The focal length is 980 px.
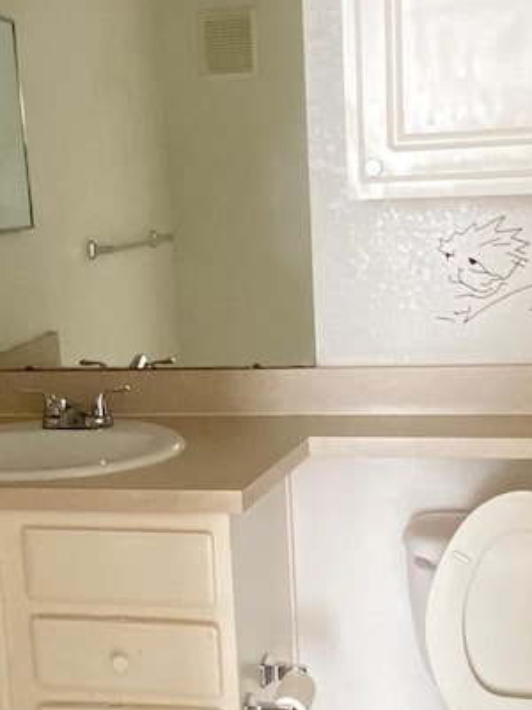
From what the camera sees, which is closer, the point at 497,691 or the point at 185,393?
the point at 497,691

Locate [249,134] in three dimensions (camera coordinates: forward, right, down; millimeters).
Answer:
(1888, -32, -421)

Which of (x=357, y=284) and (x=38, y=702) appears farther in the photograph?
(x=357, y=284)

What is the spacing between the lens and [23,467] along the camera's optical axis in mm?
1858

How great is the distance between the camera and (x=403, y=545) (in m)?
1.94

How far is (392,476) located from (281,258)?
492 mm

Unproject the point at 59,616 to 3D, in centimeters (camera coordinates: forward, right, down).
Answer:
(155, -33, 42)

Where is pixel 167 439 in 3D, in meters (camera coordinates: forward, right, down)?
(1.75, -0.18, 0.15)

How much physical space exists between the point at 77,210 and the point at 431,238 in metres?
0.72

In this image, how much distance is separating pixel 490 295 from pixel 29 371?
96cm

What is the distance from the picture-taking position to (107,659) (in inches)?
60.4

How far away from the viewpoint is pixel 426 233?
6.11ft

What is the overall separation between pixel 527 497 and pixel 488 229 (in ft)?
1.69

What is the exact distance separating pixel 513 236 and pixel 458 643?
2.45ft

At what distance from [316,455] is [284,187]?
20.7 inches

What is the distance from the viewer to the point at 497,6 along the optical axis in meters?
1.50

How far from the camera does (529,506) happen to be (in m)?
1.64

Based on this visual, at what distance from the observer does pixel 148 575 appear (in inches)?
58.7

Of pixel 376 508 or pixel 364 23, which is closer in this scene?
pixel 364 23

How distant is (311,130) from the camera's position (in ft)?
6.11

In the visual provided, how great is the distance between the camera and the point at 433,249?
1.87 meters
